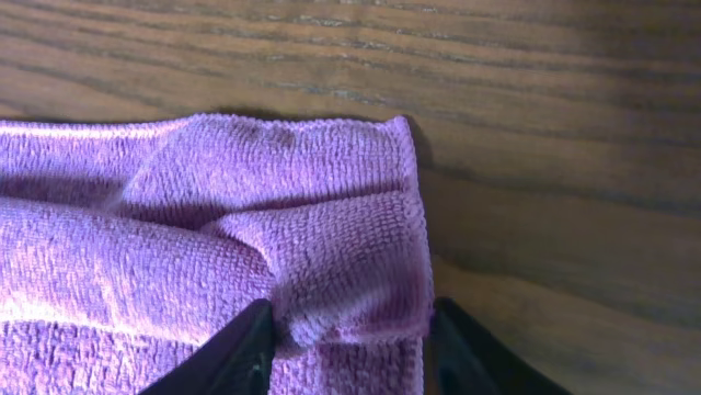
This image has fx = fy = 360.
Question: Please tell me the depth of point column 192, row 30 as seen from the camera.
Answer: 12.9 centimeters.

Question: Let me know the depth of point column 362, row 243.
Answer: 8.7 centimeters.

Question: Can you tell how far point column 22, row 347 is from the camera?
Answer: 12.4 centimeters.

Question: Compute the depth of point column 27, row 281 in camera coordinates.
Answer: 10.0 centimeters.

Question: Point column 139, row 192 is how far from the camera?
Answer: 11.3 centimeters.

Question: How far would I have to move to get from point column 662, row 145 to point column 192, row 30 in a straight line?
Answer: 15.3 centimeters.

Question: Please tell me the depth of point column 456, row 86 as seen from the camera.
Answer: 10.8 centimeters.

